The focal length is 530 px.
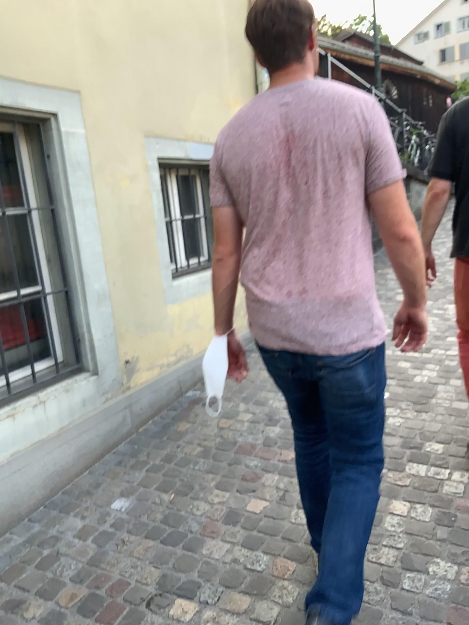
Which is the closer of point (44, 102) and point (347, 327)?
point (347, 327)

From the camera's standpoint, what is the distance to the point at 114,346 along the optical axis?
294 cm

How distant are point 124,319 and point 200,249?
112 cm

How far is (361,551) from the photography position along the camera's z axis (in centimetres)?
139

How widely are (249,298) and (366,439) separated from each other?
1.69 ft

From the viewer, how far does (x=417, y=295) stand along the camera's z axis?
1477 millimetres

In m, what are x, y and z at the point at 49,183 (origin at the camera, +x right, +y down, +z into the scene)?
(-0.94, -0.64, 2.66)

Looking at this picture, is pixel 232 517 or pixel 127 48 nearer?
pixel 232 517

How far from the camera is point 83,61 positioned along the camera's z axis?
269 cm

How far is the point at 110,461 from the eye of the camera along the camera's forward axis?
9.02 feet

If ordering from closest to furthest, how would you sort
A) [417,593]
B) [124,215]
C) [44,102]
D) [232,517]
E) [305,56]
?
[305,56] < [417,593] < [232,517] < [44,102] < [124,215]

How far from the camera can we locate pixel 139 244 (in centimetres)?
310

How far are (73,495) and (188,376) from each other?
46.8 inches

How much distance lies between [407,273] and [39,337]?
1.94 metres

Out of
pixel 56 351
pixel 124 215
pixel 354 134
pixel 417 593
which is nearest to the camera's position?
pixel 354 134

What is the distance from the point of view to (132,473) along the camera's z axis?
2.62 m

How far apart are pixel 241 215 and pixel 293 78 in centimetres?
39

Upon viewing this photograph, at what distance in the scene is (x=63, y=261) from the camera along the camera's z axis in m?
2.76

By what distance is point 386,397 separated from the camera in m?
3.07

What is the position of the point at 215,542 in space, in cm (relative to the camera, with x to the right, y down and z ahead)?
(-8, 92, 209)

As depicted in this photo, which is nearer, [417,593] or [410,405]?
[417,593]

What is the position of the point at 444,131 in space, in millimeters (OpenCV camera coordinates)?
(840, -718, 2113)

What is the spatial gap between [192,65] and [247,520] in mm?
2896
